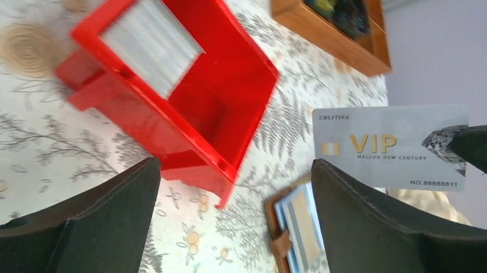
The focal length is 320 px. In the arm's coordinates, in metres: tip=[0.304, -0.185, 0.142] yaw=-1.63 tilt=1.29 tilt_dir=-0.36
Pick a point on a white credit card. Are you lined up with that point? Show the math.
White credit card: at (384, 142)
Going straight down, the gripper lands at: (109, 183)
Error right in the picture ~ 0.076 m
Error up in the picture ~ 0.016 m
Picture right, in the arm's axes = (cos(yaw), sin(yaw)) = (cos(-1.63), sin(-1.63)) = (-0.059, -0.998)
Picture up, in the arm's axes = (-sin(yaw), cos(yaw)) = (0.998, -0.059)
Move = error right * picture right + error up * picture up = 0.076 * (-0.059, -0.998) + 0.016 * (0.998, -0.059) = (0.011, -0.077) m
Goal = tip + move = (0.304, -0.185) + (0.011, -0.077) = (0.315, -0.262) m
Distance to move = sqrt(0.011**2 + (-0.077)**2) = 0.078 m
Lined up (within 0.02 m)? 0.078 >= 0.02, so no
